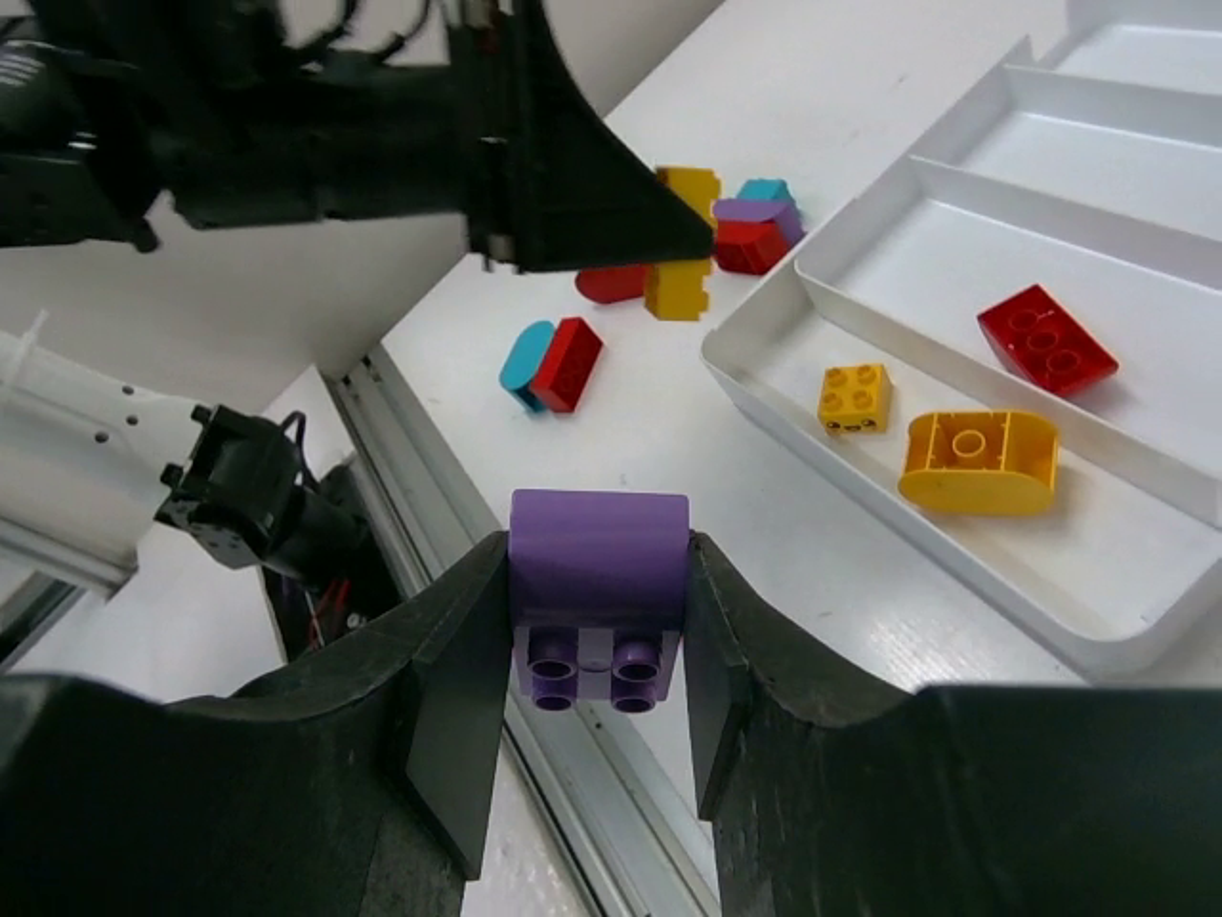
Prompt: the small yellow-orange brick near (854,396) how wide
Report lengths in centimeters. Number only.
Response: 3.7

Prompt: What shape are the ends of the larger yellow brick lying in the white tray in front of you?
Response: Rounded

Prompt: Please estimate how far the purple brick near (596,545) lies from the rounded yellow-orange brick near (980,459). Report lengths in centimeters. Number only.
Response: 24.0

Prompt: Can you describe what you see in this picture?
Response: My gripper and another black robot gripper each hold a toy brick above a white table, with more colourful bricks on the table and in a white divided tray.

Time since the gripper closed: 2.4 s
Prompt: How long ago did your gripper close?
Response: 2.4 s ago

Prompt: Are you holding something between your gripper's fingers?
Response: Yes, you can see it gripped.

